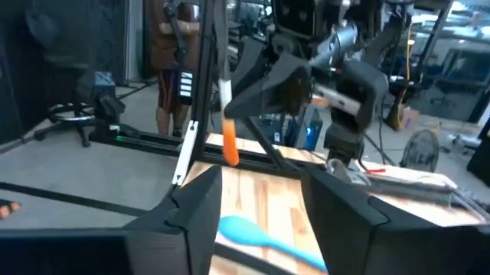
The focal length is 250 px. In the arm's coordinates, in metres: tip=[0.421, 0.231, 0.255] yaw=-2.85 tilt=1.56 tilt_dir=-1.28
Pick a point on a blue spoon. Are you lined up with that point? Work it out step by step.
Blue spoon: pixel (260, 234)
Going straight down, the gripper lands: below the picture
Offset right in the picture ≈ 0.043 m
Offset up in the picture ≈ 0.234 m
Picture right, in the arm's axes = (cos(yaw), sin(yaw)) = (cos(-2.85), sin(-2.85)) = (-0.958, -0.287)
Picture up, in the arm's axes = (-sin(yaw), cos(yaw)) = (0.287, -0.958)
Move = offset right × picture right + offset up × picture up = 0.043 × (-0.958, -0.287) + 0.234 × (0.287, -0.958) = (0.026, -0.237) m
Goal = tip + move = (0.421, 0.231) + (0.026, -0.237) = (0.447, -0.006) m
Distance to move = √(0.026² + (-0.237)²) = 0.238 m
Lined up (within 0.02 m)? 0.238 ≥ 0.02, so no
